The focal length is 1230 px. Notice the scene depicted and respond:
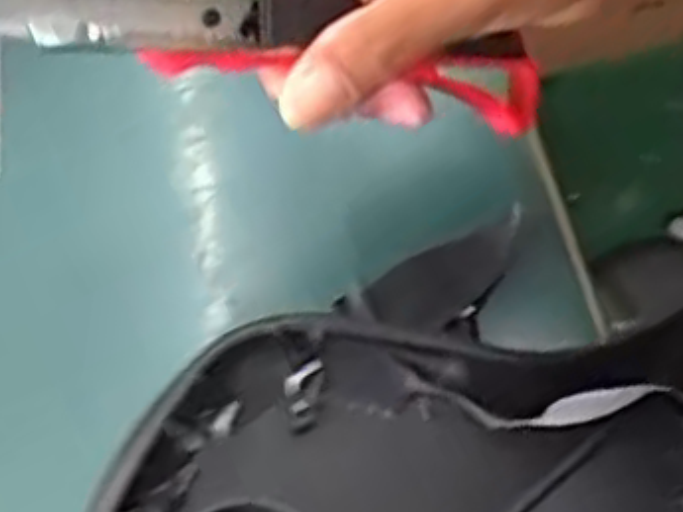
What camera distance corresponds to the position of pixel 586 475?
31.6 cm

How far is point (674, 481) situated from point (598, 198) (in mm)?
236

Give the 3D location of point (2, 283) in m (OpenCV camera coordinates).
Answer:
(-0.112, 0.009, 0.397)

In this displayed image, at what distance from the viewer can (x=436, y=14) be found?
327 millimetres

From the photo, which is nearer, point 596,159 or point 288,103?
point 288,103

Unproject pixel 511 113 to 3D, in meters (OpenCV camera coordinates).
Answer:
(0.050, -0.042, 0.372)

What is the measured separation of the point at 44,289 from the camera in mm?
400

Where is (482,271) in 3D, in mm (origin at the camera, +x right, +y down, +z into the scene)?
(44, 5, 393)

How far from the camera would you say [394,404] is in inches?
12.36

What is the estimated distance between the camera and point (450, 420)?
315 mm

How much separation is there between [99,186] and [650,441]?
19.7 centimetres

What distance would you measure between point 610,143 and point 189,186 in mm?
203

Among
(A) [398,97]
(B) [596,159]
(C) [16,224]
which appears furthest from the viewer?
(B) [596,159]

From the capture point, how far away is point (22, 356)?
15.46 inches

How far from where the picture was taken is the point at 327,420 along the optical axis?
31.1 cm

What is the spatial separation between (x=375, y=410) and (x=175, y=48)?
107 millimetres

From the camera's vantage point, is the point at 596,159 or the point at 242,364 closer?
the point at 242,364

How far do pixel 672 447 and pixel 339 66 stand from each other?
130 mm

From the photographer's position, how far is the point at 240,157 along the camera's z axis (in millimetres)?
420

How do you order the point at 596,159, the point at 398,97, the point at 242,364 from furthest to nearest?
the point at 596,159
the point at 398,97
the point at 242,364

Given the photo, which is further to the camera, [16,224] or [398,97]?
[16,224]

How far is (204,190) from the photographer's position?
416mm
